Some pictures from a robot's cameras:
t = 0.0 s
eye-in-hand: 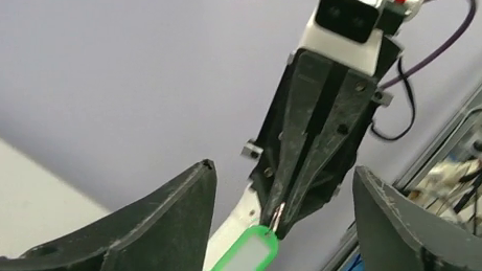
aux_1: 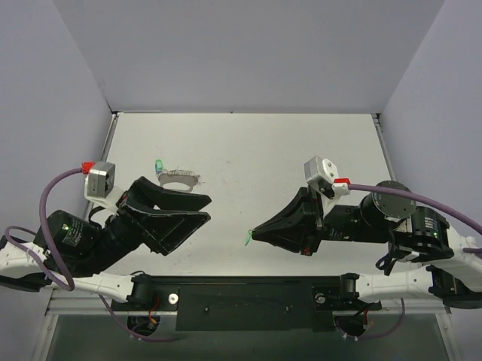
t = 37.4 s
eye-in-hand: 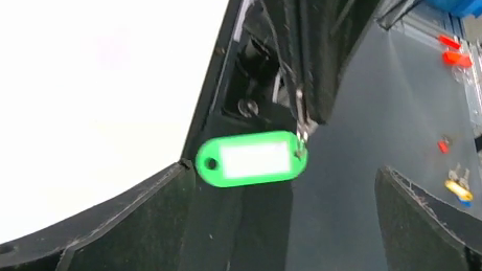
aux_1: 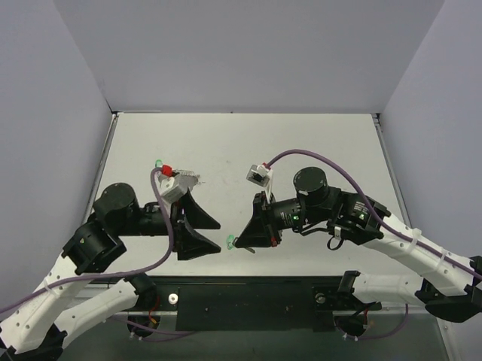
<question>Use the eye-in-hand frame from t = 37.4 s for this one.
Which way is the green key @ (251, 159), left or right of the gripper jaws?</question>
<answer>left</answer>
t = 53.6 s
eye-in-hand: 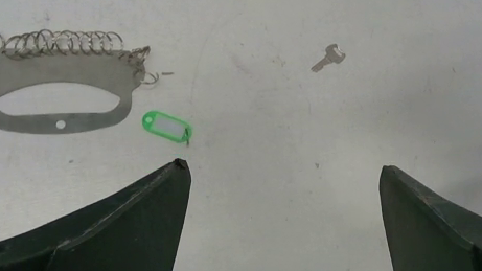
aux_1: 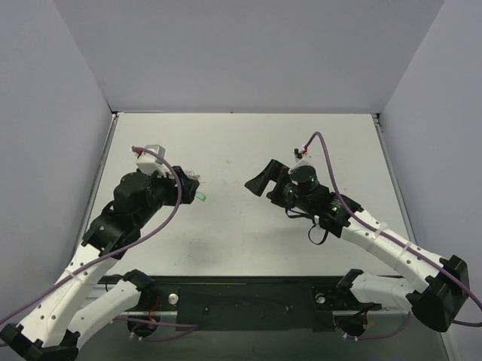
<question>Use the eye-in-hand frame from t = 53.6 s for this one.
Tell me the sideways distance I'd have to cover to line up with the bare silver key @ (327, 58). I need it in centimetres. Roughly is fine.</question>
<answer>right 4</answer>
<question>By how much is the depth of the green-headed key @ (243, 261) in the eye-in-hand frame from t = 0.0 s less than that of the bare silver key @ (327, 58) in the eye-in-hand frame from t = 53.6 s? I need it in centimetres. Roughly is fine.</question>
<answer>28</answer>
